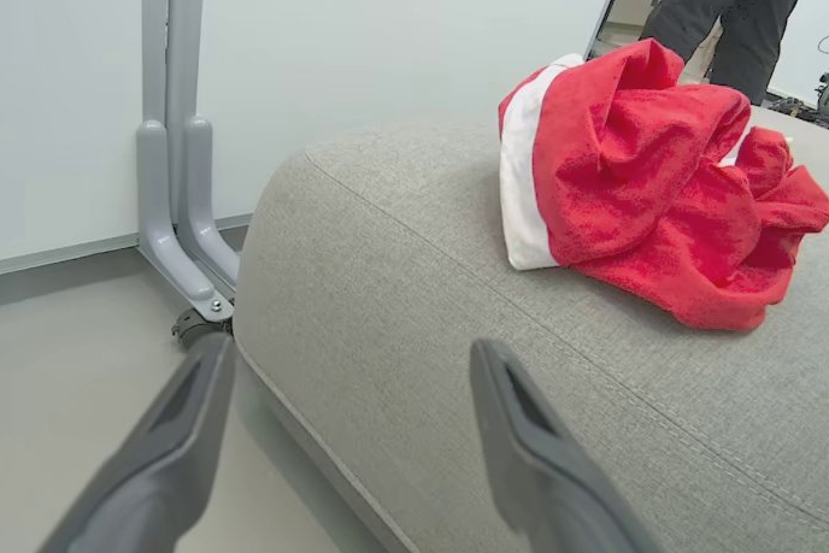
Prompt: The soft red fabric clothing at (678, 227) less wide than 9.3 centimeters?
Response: no

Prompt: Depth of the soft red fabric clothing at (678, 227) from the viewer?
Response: 350 millimeters

